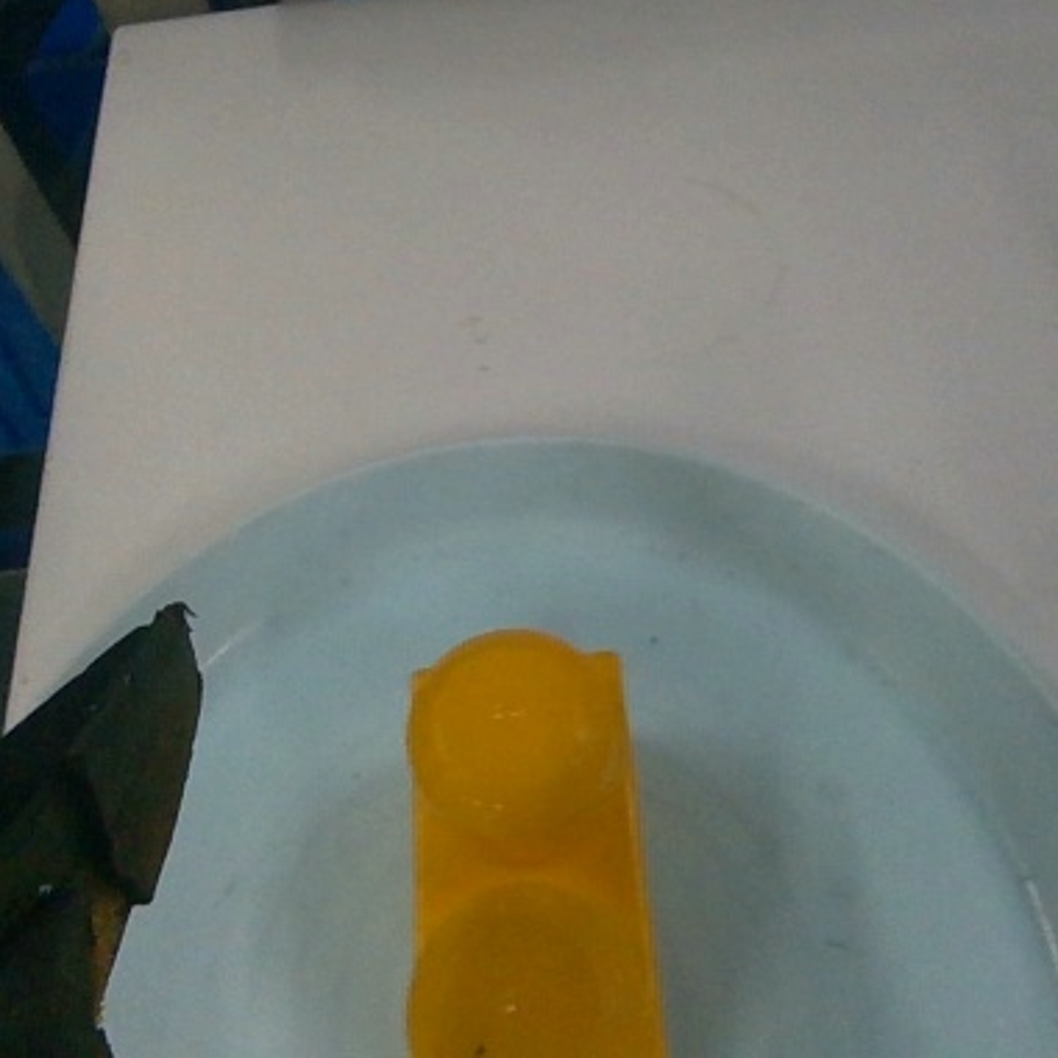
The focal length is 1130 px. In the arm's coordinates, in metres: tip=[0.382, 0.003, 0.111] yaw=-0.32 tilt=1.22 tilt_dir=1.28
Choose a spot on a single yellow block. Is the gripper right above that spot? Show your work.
Single yellow block: at (524, 850)
Going straight down, the gripper lands at: (658, 860)
Error right in the picture ≈ -0.016 m
Error up in the picture ≈ -0.001 m
Picture right, in the arm's axes = (cos(yaw), sin(yaw)) = (cos(-0.32), sin(-0.32)) = (0.949, -0.315)
Picture up, in the arm's axes = (-sin(yaw), cos(yaw)) = (0.315, 0.949)
Move = error right × picture right + error up × picture up = -0.016 × (0.949, -0.315) + (-0.001) × (0.315, 0.949) = (-0.015, 0.004) m
Target = tip + move = (0.382, 0.003) + (-0.015, 0.004) = (0.367, 0.007) m
Length of the move = √((-0.015)² + 0.004²) = 0.016 m
Lined up (within 0.02 m)? 0.016 < 0.02, so yes
